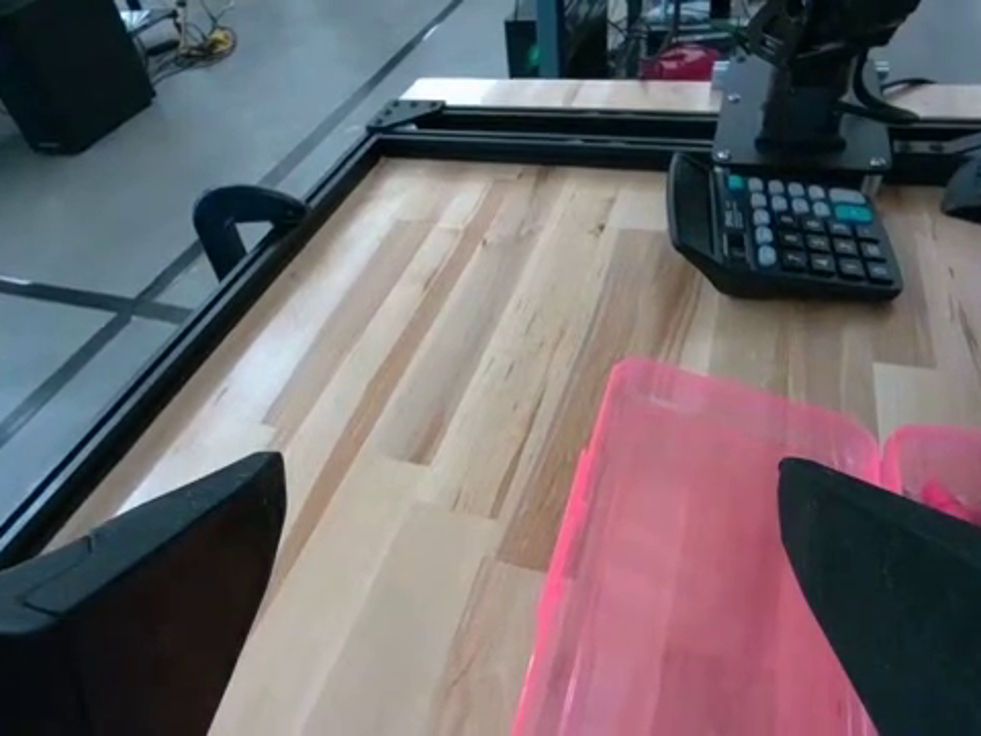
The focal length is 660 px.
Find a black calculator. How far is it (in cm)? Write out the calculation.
Position in the image: (781, 238)
Edges: (669, 216), (895, 262)
Apparent size = √((895 - 669)² + (262 - 216)²) = 231 px
Real size ≈ 13.9 cm
Distance = focal length · real size / apparent size = 660 · 13.9 / 231 = 39.7 cm
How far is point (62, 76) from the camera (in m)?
2.725
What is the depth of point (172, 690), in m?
0.074
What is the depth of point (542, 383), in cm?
38.3
